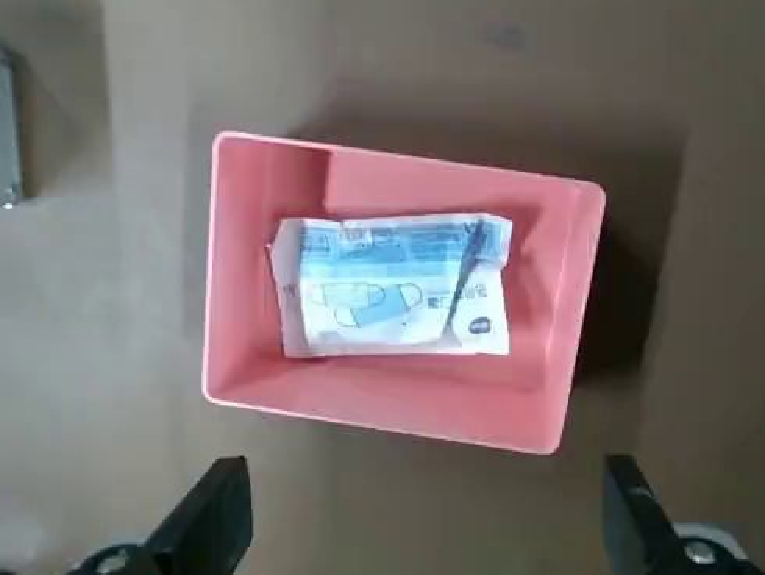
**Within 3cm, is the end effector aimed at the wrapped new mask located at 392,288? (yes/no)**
No

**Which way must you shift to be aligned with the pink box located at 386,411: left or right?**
Left

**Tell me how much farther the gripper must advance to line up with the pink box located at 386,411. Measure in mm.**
385mm

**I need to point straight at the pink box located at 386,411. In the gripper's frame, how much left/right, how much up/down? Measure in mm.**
Left 64mm, down 140mm

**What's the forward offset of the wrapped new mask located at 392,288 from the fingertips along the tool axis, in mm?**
427mm

